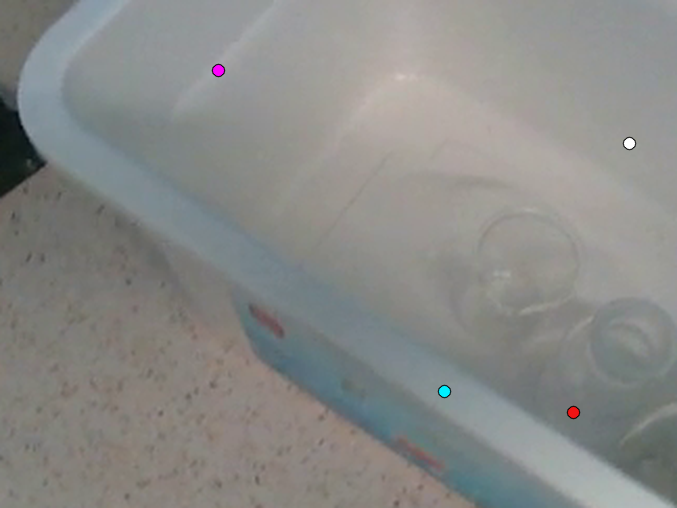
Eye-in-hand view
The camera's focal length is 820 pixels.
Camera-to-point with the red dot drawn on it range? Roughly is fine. 373 mm.
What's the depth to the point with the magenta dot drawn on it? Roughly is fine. 319 mm.
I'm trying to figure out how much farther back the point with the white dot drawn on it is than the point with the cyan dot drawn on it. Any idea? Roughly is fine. 200 mm.
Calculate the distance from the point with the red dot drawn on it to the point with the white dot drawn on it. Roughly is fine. 138 mm.
